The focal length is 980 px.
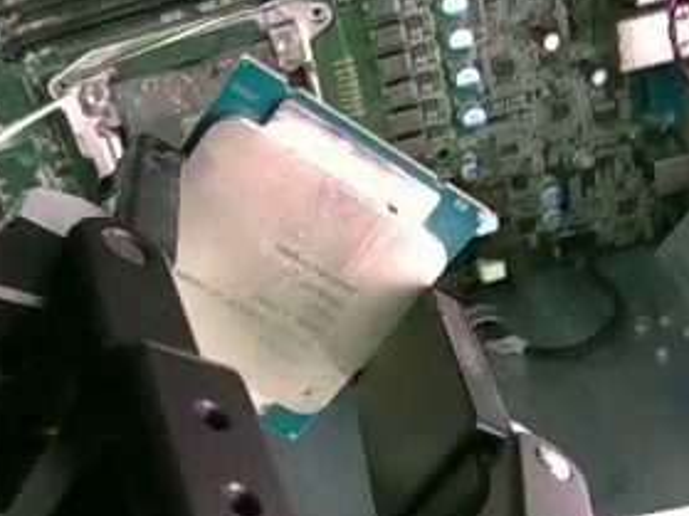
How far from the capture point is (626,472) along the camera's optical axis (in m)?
0.284

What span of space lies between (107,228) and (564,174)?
0.948 ft

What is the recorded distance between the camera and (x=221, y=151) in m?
0.144

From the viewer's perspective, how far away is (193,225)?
0.479 feet

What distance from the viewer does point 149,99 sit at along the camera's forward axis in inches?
13.74

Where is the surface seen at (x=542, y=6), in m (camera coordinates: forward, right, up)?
(0.350, 0.066, 0.085)

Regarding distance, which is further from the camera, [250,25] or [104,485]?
[250,25]

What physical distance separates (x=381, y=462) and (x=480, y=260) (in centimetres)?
23.6

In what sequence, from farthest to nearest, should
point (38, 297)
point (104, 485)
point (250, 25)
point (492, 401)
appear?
point (250, 25), point (492, 401), point (38, 297), point (104, 485)

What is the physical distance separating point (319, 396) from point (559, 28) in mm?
227

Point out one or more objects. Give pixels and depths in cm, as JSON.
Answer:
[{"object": "cpu", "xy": [322, 240], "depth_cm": 14.8}]

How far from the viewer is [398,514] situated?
13.9cm

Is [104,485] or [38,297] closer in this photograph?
[104,485]

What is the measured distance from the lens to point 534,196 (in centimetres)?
38.3

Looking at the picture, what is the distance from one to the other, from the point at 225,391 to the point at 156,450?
14mm

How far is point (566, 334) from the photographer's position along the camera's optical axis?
358mm

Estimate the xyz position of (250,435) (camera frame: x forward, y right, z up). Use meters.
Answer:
(0.089, -0.009, -0.016)

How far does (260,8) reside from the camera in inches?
13.34
